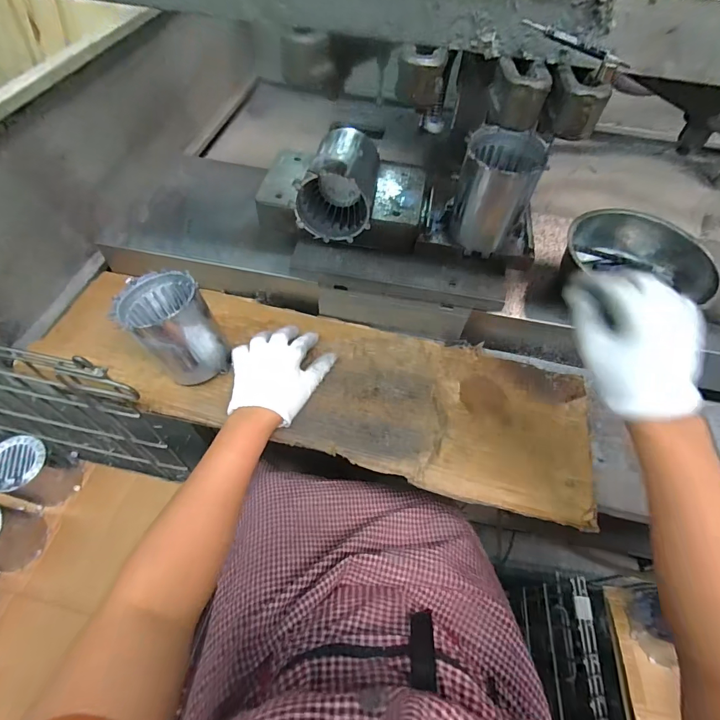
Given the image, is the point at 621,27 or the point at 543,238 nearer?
the point at 621,27

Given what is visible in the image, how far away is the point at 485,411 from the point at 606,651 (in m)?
0.456

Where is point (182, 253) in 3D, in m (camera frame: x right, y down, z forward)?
(-0.260, -0.156, 0.585)

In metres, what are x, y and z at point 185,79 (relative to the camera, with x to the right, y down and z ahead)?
(-0.326, -0.523, 0.747)

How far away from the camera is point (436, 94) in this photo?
272 millimetres

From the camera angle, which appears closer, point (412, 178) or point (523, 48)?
point (523, 48)

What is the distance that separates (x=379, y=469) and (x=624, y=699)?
0.512m

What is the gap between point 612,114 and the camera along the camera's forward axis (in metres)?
1.028

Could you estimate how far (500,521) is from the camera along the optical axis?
39.32 inches

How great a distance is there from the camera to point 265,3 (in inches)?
10.19

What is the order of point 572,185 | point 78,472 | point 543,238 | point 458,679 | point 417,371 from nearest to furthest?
point 458,679 → point 417,371 → point 543,238 → point 78,472 → point 572,185

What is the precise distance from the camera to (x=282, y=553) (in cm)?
55.8

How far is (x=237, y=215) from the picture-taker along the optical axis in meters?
0.621

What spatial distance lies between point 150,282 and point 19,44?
1.296 m

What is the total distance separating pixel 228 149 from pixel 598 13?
36.28 inches

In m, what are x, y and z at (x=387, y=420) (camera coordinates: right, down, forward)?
(0.035, 0.076, 0.504)

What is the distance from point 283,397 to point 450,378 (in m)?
0.225

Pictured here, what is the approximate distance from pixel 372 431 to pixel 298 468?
18.96 inches

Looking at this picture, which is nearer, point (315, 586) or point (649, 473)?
point (649, 473)

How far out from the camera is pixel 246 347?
1.702 feet

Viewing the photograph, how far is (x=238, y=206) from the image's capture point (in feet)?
2.068

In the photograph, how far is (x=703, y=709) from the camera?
0.879 ft

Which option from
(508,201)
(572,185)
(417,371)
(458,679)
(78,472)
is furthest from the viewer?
(572,185)
